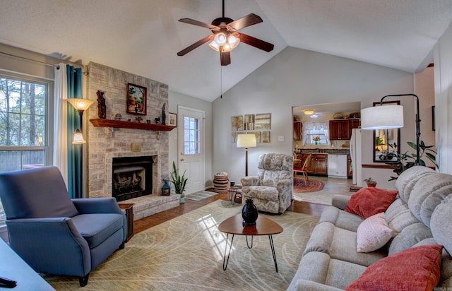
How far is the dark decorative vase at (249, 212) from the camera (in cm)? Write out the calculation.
Edges: (248, 198), (251, 225)
True size ≈ 28.6 cm
Size in the image = √((251 − 248)² + (225 − 198)²) = 27 px
Focal length ≈ 220 px
Distance = focal length × true size ÷ size in the image = 220 × 28.6 ÷ 27 = 233.0 cm
